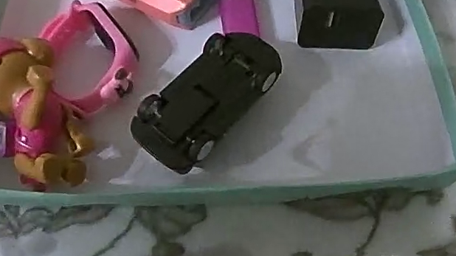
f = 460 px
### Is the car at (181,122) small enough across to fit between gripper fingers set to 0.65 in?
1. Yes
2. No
2

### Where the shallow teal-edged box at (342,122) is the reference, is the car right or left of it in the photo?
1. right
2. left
2

